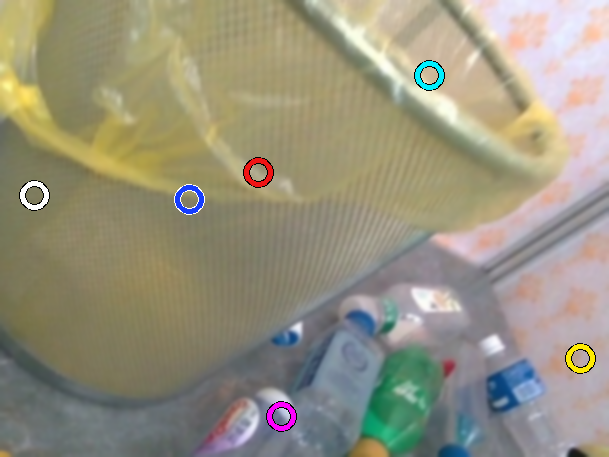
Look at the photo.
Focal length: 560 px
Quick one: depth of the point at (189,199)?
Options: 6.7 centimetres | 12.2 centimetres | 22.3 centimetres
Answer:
22.3 centimetres
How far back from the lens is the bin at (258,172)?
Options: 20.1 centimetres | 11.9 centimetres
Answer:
20.1 centimetres
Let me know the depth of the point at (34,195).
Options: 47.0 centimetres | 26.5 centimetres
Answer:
26.5 centimetres
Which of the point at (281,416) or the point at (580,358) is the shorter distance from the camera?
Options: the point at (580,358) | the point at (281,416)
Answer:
the point at (281,416)
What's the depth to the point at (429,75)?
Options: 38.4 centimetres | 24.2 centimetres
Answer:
38.4 centimetres
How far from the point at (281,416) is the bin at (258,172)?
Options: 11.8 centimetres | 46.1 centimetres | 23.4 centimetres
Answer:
23.4 centimetres
